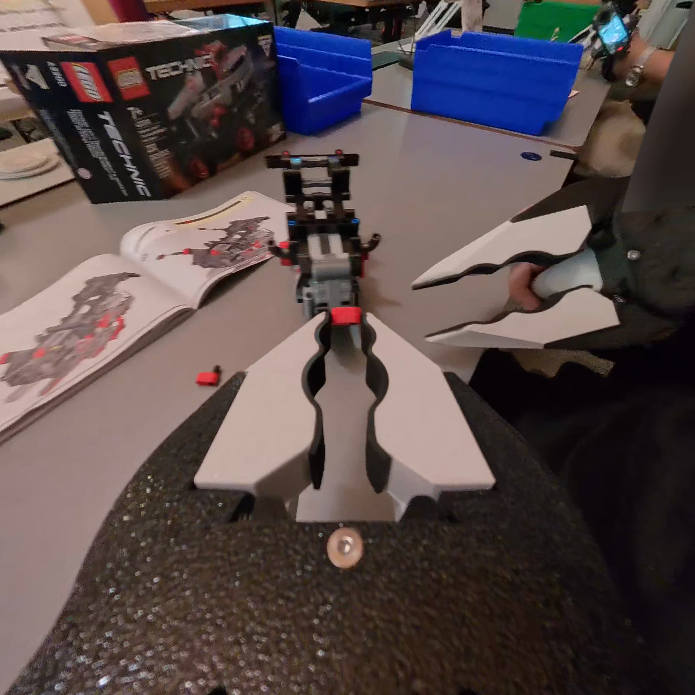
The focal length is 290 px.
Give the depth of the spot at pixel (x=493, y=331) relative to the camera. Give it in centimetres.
Roughly 16.7 cm from the viewpoint.
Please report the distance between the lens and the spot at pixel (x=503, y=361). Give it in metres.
I'd estimate 0.266 m.
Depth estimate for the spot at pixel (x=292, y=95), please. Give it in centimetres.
About 48.6 cm.
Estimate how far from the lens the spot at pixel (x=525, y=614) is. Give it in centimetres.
The depth is 4.3 cm.
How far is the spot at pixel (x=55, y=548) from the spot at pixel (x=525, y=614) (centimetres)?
23.4 cm
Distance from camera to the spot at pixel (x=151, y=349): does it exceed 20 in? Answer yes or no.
No.
